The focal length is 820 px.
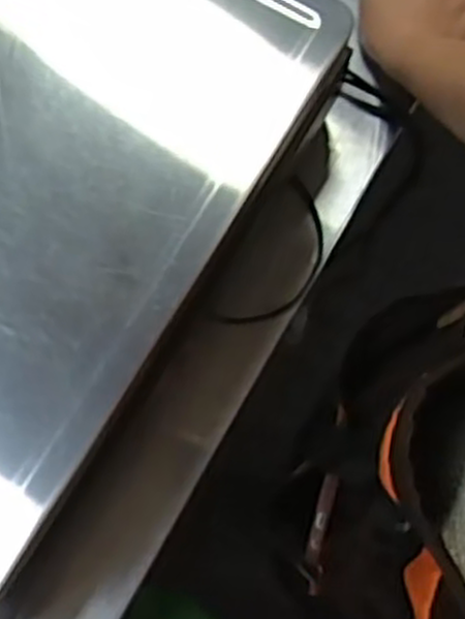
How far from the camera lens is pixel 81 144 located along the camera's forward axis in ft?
1.379

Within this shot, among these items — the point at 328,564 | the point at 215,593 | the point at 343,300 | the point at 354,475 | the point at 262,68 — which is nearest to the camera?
the point at 354,475

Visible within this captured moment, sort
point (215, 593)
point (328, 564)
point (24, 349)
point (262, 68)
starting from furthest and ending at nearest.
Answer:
1. point (215, 593)
2. point (262, 68)
3. point (328, 564)
4. point (24, 349)

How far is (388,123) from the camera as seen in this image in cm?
60.0

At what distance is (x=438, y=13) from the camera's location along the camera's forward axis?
0.583 metres

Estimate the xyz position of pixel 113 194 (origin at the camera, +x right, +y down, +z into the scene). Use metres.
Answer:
(-0.062, -0.059, 0.417)

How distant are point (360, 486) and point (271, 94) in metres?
0.332

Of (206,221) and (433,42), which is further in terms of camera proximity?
(433,42)

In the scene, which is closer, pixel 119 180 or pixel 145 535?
pixel 119 180

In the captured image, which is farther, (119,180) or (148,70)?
(148,70)

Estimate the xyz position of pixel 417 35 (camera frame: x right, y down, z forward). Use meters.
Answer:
(0.126, -0.186, 0.549)

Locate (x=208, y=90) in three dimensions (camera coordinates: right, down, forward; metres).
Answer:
(-0.021, -0.187, 0.684)

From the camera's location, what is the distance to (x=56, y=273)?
1.329 feet

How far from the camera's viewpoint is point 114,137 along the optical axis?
42.3cm

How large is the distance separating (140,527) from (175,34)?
1.201ft

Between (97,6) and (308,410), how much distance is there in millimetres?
853

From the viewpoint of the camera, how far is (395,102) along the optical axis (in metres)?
0.594

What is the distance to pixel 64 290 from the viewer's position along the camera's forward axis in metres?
0.403

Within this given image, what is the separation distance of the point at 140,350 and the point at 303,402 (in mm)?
940

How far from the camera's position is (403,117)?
23.57 inches

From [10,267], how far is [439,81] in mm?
281

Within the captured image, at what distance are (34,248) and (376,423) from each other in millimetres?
282

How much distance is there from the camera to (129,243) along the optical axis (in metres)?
0.412
